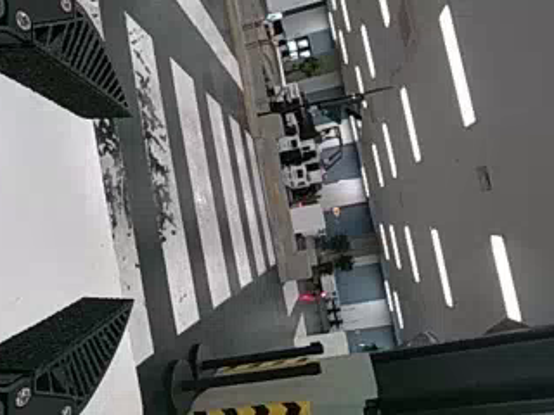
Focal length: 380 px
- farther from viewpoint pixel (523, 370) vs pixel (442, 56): Pixel (442, 56)
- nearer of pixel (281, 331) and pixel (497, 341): Pixel (497, 341)
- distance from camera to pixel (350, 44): 10.98 m
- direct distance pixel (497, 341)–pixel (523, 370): 0.12 m
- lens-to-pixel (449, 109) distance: 4.52 m
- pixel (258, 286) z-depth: 4.94 m
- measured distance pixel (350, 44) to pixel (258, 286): 8.71 m
